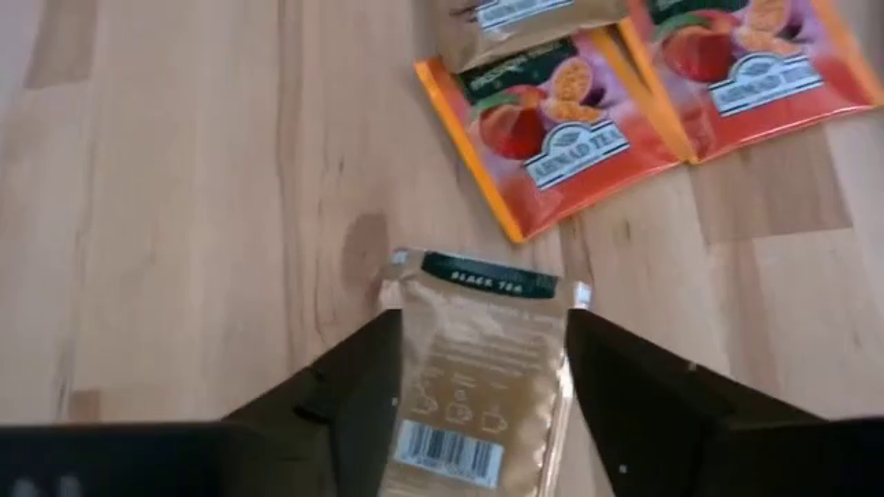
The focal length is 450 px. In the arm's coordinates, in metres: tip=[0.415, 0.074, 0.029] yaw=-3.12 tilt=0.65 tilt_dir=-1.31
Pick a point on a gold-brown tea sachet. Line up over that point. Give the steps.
Gold-brown tea sachet: at (475, 380)
Spot straight below the gripper: (503, 335)
Offset right in the image ≈ -0.008 m
Offset up in the image ≈ -0.014 m
Image right, in the arm's axes = (cos(yaw), sin(yaw)) = (cos(-3.12), sin(-3.12)) = (-1.000, -0.022)
Image up, in the arm's axes = (-sin(yaw), cos(yaw)) = (0.022, -1.000)
Move = offset right × image right + offset up × image up = -0.008 × (-1.000, -0.022) + (-0.014) × (0.022, -1.000) = (0.008, 0.014) m
New position = tip + move = (0.415, 0.074) + (0.008, 0.014) = (0.423, 0.088) m
Distance to move = √(0.008² + 0.014²) = 0.016 m
Lined up already (within 0.02 m)? 0.016 < 0.02, so yes
